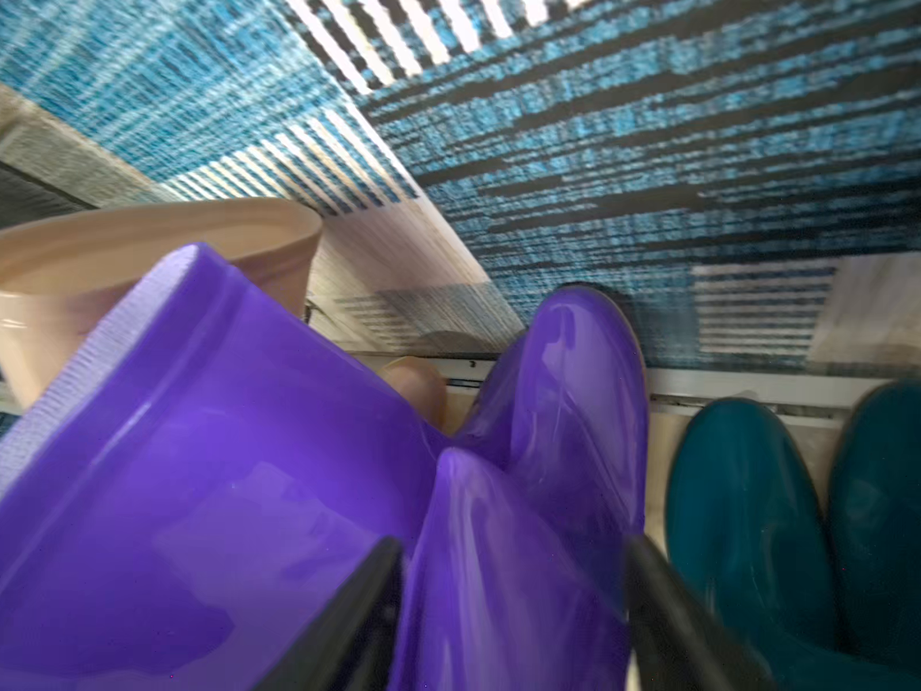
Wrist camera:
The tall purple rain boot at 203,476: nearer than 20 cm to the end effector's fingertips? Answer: yes
